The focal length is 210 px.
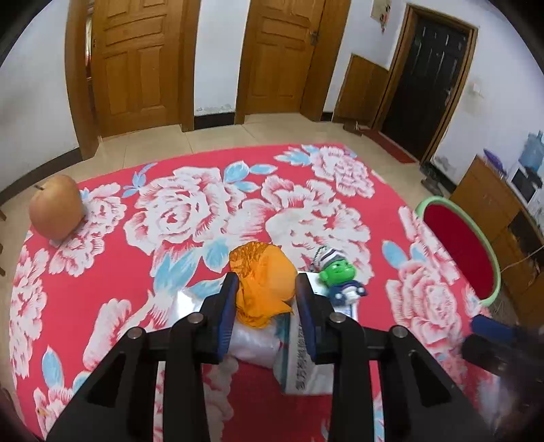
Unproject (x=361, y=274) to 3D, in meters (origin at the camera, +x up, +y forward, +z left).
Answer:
(-0.046, 0.177, -0.086)

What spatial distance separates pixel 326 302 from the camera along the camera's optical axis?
93mm

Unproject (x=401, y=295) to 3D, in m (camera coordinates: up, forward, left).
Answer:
(-0.069, 0.166, -0.128)

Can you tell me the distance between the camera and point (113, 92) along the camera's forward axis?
1084 mm

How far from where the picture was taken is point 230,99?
57.23 inches

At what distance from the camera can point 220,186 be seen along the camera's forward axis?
230 millimetres

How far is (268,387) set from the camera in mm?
107

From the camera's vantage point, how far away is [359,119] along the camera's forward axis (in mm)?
2222

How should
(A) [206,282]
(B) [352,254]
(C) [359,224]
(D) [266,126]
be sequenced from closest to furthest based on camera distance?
(A) [206,282] → (B) [352,254] → (C) [359,224] → (D) [266,126]

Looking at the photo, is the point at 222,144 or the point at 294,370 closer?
the point at 294,370

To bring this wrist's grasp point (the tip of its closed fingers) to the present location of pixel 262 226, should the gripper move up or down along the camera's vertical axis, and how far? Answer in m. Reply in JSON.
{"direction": "up", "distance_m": 0.033}

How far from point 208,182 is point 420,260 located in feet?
0.881

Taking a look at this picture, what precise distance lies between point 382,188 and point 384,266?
153 millimetres

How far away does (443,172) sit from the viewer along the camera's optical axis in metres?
1.663

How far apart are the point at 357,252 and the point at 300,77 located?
225.5 cm

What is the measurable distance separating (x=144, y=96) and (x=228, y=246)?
1818mm

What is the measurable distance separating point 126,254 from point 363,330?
0.612 ft

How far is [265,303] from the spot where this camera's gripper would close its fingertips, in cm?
2.1

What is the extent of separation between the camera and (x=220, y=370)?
11.1 centimetres

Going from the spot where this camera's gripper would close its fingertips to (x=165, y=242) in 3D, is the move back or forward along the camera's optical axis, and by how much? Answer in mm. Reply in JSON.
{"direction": "forward", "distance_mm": 40}

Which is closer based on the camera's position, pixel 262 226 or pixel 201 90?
pixel 262 226

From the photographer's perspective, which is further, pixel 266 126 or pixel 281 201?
pixel 266 126

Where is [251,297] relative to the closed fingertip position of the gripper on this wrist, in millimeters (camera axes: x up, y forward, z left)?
(-6, -18, 10)

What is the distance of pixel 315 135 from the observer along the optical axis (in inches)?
68.63

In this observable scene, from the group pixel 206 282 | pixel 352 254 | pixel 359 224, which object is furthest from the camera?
pixel 359 224

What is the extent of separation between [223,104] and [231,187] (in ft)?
5.202

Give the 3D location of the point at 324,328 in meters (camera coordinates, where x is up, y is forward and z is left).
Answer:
(-0.041, 0.074, -0.022)
